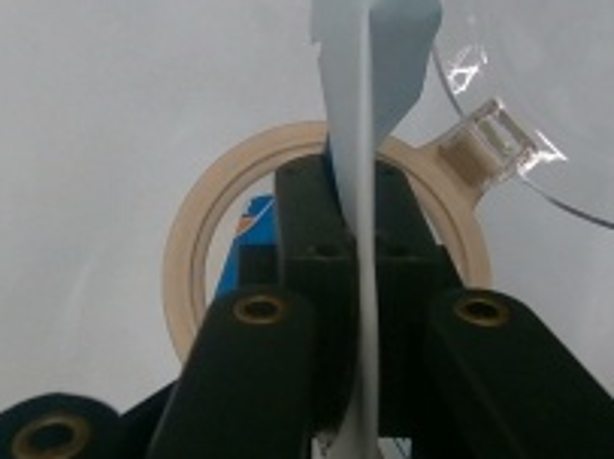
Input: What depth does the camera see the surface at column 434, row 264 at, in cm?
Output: approx. 9.2 centimetres
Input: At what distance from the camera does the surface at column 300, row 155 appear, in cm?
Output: approx. 15.7 centimetres
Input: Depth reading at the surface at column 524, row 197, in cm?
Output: approx. 27.0 centimetres
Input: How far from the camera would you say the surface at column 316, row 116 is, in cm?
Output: approx. 26.3 centimetres
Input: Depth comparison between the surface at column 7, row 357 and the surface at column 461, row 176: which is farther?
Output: the surface at column 7, row 357
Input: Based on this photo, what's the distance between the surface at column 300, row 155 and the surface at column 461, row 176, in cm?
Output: approx. 4.1 centimetres
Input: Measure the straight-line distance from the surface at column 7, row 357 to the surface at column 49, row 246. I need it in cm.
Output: approx. 4.2 centimetres
